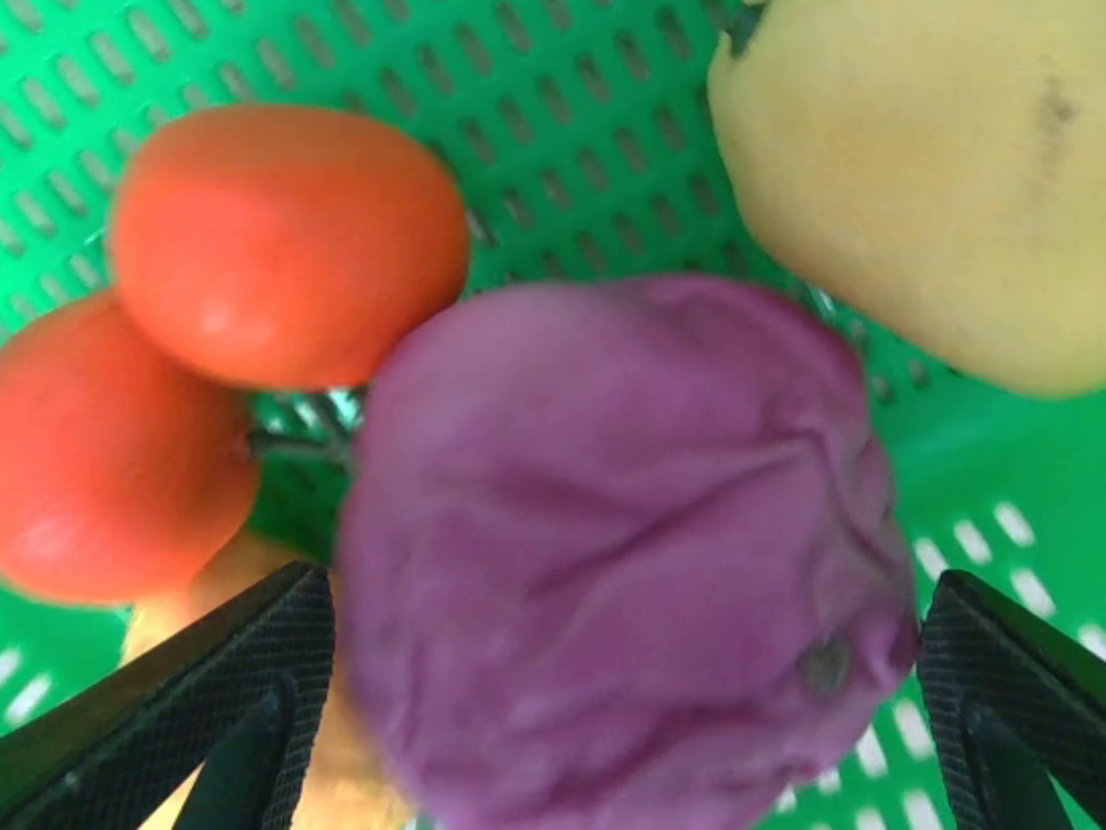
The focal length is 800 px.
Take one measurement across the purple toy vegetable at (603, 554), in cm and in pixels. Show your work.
True span ≈ 6.6 cm
Endpoints: (337, 562), (902, 546)
Span in the image = √((902 − 337)² + (562 − 546)²) = 565 px
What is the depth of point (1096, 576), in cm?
14.6
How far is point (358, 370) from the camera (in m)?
0.102
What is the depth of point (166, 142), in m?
0.095
